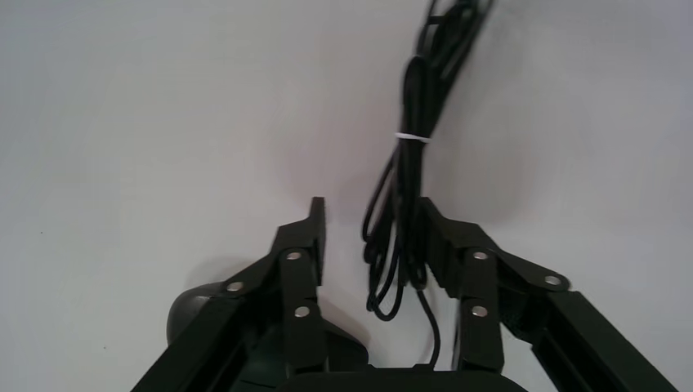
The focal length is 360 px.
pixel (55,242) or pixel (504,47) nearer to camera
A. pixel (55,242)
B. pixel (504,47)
B.

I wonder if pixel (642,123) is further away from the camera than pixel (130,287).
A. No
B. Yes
A.

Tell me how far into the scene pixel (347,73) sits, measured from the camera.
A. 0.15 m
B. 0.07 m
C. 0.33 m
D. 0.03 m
A.

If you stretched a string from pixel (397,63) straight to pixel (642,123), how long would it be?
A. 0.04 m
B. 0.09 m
B.

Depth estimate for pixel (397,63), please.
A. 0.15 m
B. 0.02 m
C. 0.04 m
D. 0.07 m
A.

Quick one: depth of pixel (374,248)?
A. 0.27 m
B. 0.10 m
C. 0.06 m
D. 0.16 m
D.

